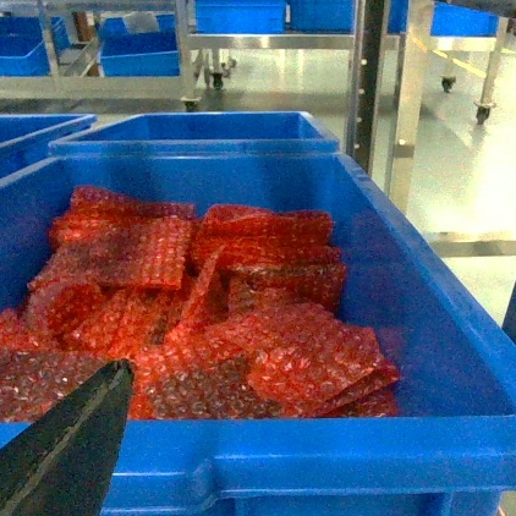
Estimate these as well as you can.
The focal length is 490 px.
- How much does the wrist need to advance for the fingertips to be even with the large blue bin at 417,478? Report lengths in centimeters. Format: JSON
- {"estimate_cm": 1.7}
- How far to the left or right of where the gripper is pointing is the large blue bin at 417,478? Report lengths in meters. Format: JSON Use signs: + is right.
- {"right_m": 0.030}
